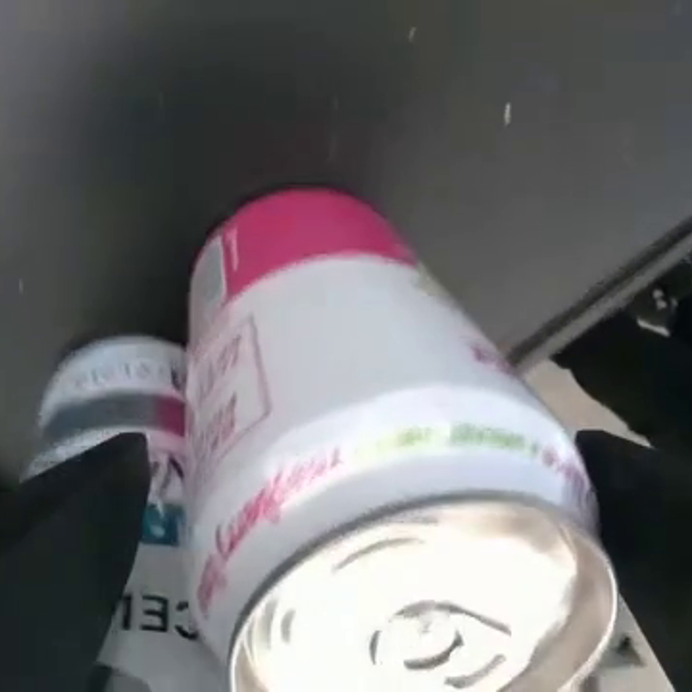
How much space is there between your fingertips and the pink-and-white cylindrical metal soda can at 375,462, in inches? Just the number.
1.2

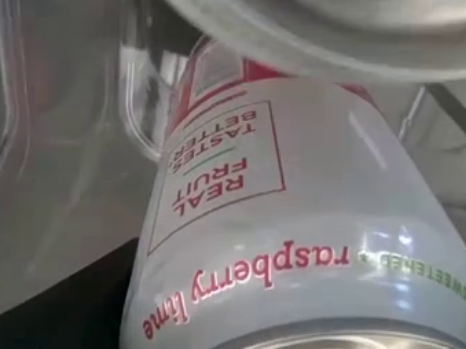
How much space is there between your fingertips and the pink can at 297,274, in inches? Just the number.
1.8

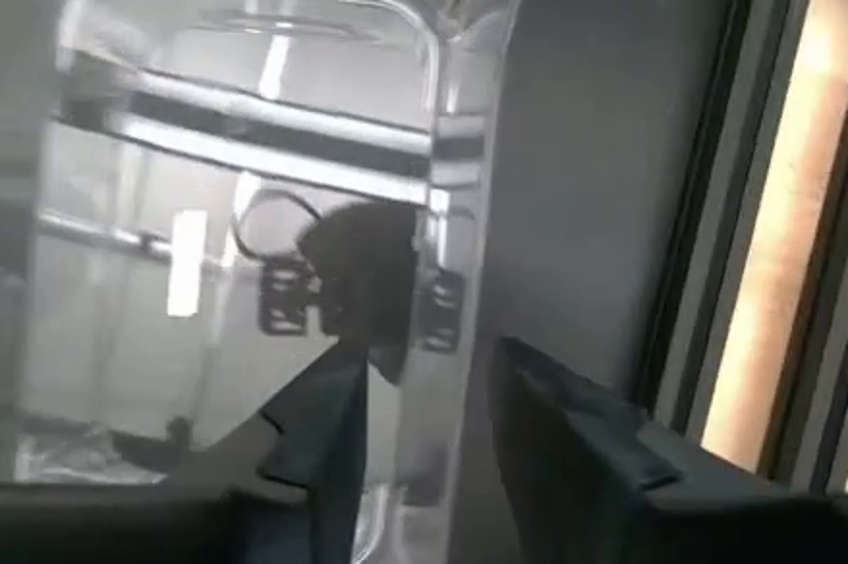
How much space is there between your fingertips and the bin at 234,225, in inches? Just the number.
5.7

